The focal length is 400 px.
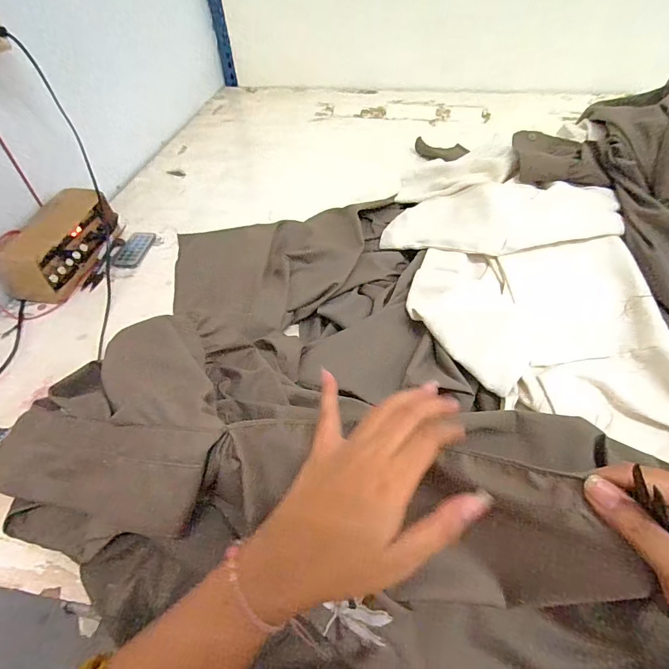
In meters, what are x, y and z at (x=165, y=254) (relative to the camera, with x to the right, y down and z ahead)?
(-0.270, -0.128, 0.640)

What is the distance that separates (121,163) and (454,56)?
953 millimetres

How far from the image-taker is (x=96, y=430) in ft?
1.173

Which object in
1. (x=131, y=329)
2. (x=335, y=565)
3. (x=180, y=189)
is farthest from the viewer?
(x=180, y=189)

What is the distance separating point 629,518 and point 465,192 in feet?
1.330

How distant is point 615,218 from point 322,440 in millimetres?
430

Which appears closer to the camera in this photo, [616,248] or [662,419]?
[662,419]

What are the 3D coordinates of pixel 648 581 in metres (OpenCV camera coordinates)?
(0.167, 0.131, 0.213)

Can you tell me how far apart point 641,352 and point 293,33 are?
1.134m

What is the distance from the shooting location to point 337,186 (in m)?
0.779

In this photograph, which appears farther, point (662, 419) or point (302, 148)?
point (302, 148)

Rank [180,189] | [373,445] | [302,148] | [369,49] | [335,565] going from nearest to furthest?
1. [335,565]
2. [373,445]
3. [180,189]
4. [302,148]
5. [369,49]

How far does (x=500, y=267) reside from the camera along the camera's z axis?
451 mm

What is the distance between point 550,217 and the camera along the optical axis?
18.11 inches

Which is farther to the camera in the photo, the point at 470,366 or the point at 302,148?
the point at 302,148

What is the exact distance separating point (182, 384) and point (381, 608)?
227 millimetres

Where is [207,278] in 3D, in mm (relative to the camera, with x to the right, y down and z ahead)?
(-189, -83, 598)

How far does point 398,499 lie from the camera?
23.2 cm

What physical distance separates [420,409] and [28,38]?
73.2 cm

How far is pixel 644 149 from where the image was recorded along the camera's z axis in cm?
47.1

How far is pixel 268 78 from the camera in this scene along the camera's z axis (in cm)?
111.2

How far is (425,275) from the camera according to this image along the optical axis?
1.538 feet

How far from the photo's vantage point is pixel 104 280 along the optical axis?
59.3 cm
